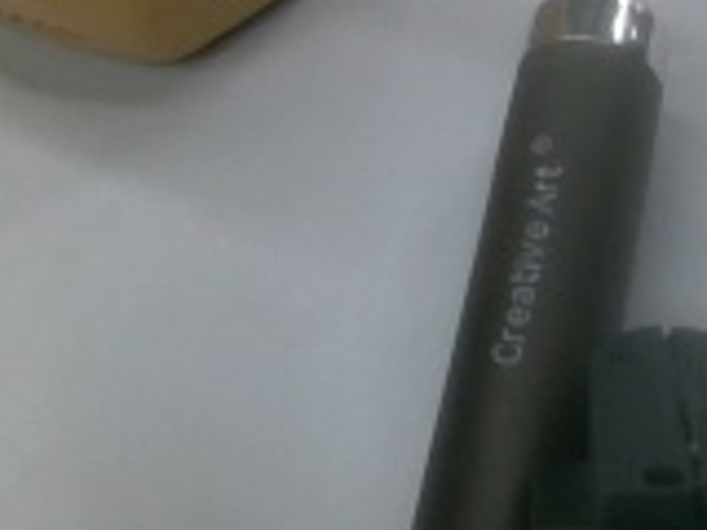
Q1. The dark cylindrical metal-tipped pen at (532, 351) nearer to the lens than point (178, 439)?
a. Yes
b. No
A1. a

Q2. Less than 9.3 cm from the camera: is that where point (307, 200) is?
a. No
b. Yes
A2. a

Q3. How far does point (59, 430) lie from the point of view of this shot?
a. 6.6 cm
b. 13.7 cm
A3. b

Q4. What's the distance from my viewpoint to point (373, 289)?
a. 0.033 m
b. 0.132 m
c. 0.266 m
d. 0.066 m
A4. b

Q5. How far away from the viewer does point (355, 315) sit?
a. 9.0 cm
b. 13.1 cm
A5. b

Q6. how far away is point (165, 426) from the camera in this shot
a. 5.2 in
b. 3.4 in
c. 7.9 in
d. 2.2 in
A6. a

